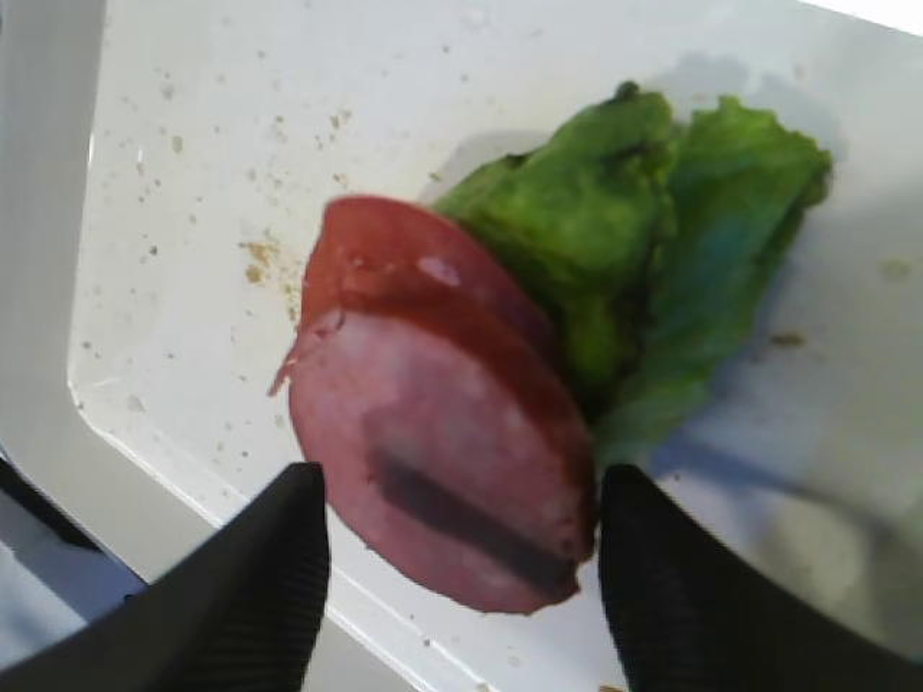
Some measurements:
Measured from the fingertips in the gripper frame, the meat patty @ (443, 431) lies 0.003 m to the left, 0.017 m up and 0.000 m back.
